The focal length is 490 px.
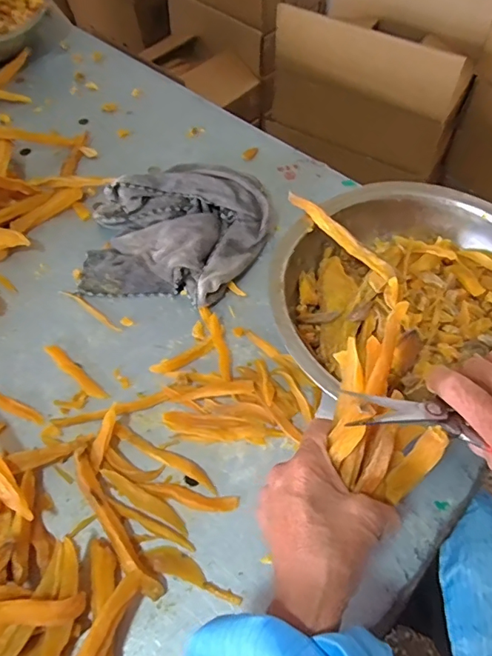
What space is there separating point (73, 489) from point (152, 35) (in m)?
1.865

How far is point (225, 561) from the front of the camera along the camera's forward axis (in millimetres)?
414

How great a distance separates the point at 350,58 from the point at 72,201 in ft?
2.373

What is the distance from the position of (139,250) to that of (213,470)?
0.270 m

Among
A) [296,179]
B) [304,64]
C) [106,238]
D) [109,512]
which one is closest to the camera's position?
[109,512]

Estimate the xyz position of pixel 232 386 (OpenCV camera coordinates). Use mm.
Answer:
(-13, 57, 485)

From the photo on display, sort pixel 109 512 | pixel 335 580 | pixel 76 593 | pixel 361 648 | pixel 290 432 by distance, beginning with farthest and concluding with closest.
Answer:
pixel 290 432
pixel 109 512
pixel 76 593
pixel 335 580
pixel 361 648

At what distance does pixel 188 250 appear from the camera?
1.796ft

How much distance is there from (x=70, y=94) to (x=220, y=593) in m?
0.732

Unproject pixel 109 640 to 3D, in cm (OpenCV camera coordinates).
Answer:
(-10.0, 23.0, 36.1)

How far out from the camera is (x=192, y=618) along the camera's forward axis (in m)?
0.392

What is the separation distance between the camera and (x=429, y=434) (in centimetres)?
33.2

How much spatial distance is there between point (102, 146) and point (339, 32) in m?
0.603

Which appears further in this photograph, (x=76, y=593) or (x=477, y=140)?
(x=477, y=140)

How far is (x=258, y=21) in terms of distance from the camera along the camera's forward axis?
56.68 inches

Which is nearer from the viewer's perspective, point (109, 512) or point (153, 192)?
point (109, 512)

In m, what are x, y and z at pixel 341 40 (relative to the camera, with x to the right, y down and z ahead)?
(0.198, -0.593, 1.014)

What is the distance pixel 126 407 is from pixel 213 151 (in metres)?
0.392

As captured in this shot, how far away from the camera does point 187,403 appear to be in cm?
48.0

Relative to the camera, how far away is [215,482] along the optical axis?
0.449m

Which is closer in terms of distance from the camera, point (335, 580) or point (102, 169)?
point (335, 580)

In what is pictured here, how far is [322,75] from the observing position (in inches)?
43.28

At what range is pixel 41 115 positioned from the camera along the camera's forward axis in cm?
74.2
